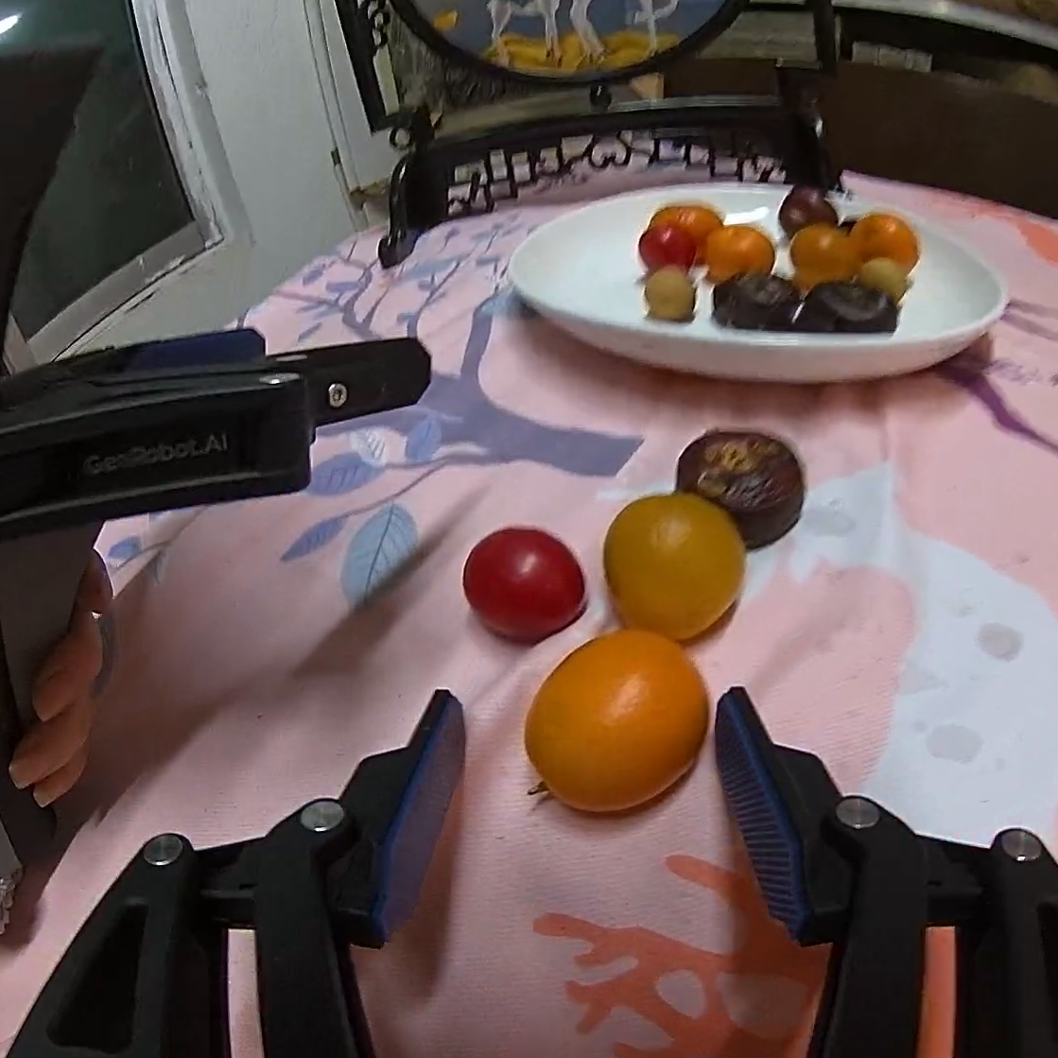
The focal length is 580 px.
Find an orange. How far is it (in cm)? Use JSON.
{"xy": [614, 729], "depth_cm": 11.2}
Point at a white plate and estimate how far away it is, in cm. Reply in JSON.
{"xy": [578, 272], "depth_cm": 30.2}
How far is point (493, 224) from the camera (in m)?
0.429
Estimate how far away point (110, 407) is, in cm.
7.1
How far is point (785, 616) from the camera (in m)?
0.149
